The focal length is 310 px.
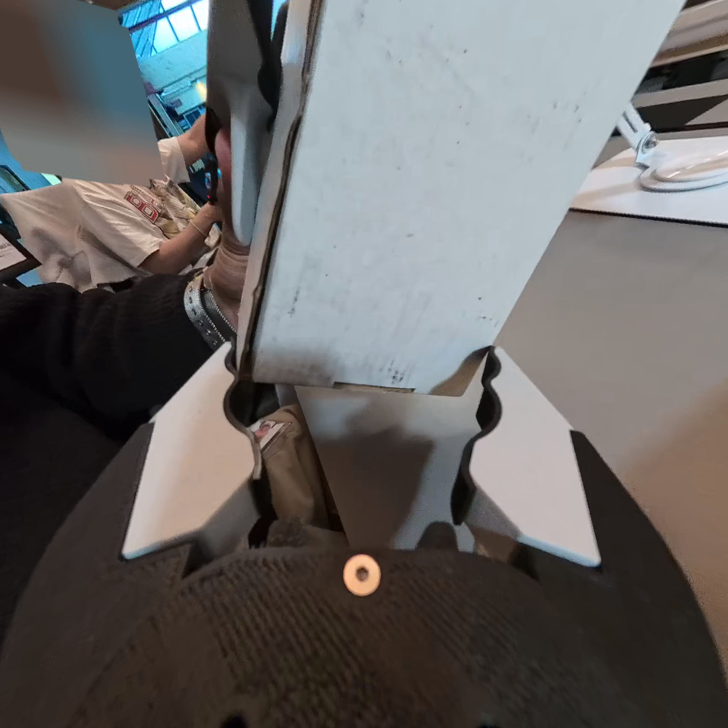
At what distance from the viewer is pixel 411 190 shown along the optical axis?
9.4 centimetres

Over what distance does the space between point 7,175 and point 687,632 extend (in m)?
5.755

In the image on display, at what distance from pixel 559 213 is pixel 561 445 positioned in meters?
0.086

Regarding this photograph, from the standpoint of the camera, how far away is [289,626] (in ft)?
0.145

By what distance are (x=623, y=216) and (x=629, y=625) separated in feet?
1.297

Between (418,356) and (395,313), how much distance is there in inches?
0.98

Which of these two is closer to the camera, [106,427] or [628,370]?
[628,370]

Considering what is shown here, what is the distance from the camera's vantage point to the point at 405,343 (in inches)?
4.94

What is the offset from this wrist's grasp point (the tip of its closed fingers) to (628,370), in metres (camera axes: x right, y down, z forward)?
(0.169, 0.019, 0.042)

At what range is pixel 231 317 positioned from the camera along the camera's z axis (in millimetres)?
231

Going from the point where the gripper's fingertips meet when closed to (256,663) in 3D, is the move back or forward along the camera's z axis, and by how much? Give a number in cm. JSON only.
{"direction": "back", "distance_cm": 11.2}

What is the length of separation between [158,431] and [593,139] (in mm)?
161

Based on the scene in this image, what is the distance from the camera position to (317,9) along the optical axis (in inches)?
2.66

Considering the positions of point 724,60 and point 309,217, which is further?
point 724,60

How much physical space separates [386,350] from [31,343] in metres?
0.337

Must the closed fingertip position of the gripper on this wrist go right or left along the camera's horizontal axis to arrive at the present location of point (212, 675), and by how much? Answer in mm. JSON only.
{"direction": "left", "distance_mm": 20}

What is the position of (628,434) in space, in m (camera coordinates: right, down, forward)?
(0.147, 0.039, 0.169)

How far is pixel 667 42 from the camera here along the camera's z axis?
0.702 feet

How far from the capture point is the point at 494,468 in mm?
72

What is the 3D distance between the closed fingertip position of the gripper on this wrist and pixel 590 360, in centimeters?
16.7

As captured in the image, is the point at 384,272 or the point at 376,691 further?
the point at 384,272

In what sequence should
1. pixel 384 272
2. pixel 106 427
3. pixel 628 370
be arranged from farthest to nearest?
pixel 106 427, pixel 628 370, pixel 384 272

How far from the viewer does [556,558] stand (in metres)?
0.056

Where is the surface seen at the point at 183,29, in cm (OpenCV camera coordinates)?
(-264.1, -490.2, 447.5)

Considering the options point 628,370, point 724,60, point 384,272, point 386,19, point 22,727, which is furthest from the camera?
point 724,60

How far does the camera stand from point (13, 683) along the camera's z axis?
4.2 cm

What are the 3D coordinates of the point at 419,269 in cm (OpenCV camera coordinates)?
(2.0, -3.4, 10.9)
